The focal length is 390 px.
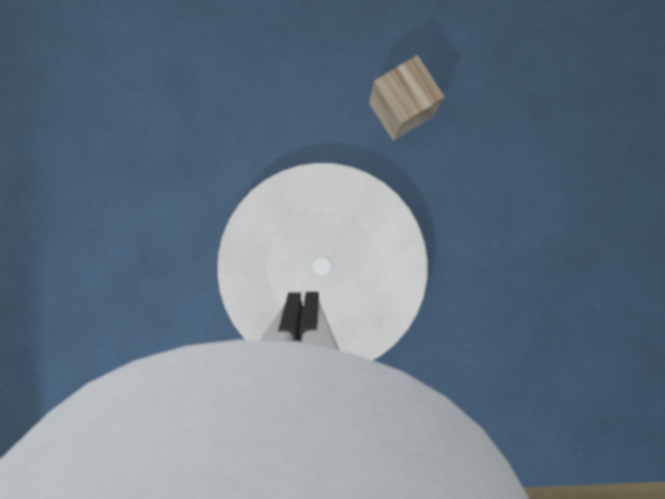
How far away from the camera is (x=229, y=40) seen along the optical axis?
421mm

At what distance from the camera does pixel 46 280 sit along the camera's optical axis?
1.328 feet

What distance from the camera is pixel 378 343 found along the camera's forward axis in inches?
14.93

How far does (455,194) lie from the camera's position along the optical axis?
1.345 feet

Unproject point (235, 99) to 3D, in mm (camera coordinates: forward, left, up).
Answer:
(417, 103, 160)

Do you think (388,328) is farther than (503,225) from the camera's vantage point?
No

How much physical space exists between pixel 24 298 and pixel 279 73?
354 mm

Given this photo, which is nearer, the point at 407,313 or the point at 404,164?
the point at 407,313

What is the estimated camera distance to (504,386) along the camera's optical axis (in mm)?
397

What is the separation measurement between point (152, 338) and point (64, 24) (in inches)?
13.80

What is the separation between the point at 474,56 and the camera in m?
0.419

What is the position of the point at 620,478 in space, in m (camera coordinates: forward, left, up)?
(0.391, -0.287, -0.229)

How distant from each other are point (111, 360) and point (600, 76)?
0.592m

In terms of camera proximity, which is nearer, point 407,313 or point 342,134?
point 407,313

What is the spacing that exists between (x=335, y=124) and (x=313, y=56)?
78 mm

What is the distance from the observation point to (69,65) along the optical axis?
1.376ft

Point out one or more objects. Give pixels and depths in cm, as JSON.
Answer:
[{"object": "plate", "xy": [334, 231], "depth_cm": 40.4}, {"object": "coin", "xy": [321, 265], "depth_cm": 39.9}, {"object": "block", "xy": [405, 98], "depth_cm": 36.8}]

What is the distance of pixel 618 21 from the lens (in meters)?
0.422
